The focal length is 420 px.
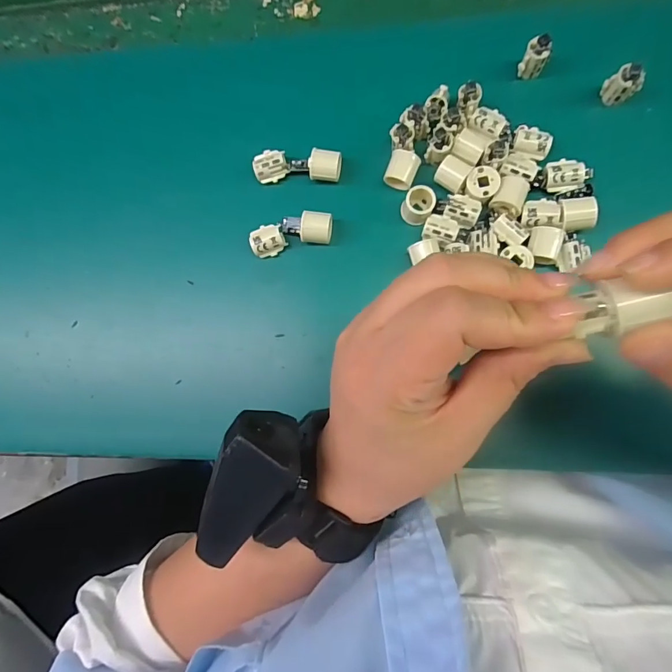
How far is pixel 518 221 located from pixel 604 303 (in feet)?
0.474

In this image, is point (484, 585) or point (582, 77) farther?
point (582, 77)

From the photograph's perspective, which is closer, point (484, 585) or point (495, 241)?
point (484, 585)

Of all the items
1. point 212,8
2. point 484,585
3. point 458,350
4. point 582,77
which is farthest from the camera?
point 212,8

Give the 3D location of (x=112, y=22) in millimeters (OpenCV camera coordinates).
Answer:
(-175, -246, 332)

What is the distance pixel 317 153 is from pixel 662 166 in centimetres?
24.7

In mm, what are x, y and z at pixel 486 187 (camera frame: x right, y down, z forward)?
(93, -92, 263)

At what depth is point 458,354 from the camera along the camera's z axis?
13.2cm

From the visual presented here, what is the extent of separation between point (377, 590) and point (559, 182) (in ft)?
0.822

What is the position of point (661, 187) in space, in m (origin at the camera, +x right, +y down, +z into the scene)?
(0.233, -0.106, 0.303)

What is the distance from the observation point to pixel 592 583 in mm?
165

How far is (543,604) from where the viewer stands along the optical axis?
154mm

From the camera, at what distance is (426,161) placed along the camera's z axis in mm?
277

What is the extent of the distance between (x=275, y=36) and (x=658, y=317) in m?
0.319

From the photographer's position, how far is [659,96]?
290mm

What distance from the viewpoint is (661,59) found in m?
0.284

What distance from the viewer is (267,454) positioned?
0.161m

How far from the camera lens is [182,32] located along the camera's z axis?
0.325 meters

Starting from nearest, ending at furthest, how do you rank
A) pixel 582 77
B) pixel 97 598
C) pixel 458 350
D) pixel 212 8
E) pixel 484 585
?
pixel 458 350
pixel 484 585
pixel 97 598
pixel 582 77
pixel 212 8

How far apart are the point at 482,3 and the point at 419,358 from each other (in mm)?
302

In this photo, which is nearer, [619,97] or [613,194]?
[619,97]

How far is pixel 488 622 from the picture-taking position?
0.151 meters
